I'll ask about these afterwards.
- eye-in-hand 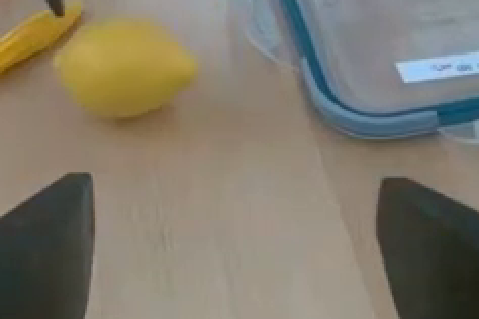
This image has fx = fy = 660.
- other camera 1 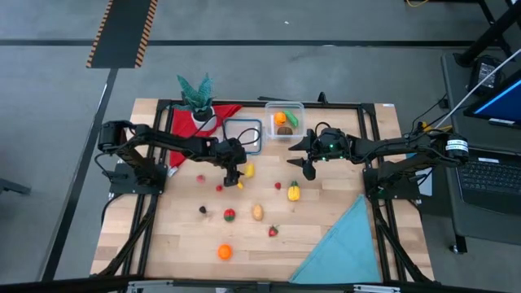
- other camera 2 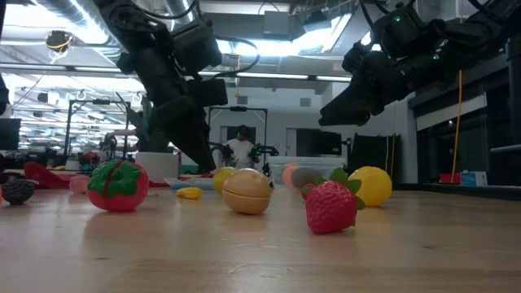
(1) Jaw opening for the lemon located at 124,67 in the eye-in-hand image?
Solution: ~4.8 cm
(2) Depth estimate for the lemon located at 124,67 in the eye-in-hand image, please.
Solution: ~27.2 cm
